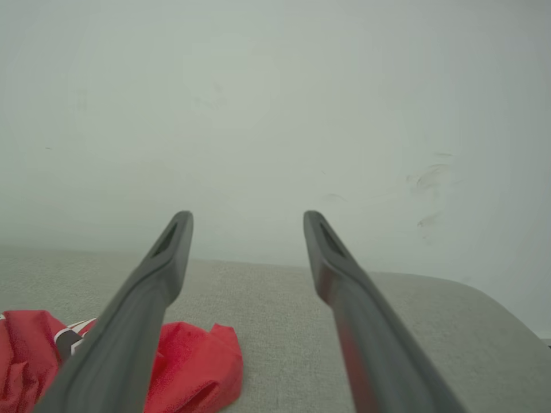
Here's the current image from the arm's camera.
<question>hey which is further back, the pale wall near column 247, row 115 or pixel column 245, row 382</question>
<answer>pale wall near column 247, row 115</answer>
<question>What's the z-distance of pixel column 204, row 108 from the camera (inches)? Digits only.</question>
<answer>22.3</answer>
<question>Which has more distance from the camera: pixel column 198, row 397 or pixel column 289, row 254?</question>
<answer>pixel column 289, row 254</answer>
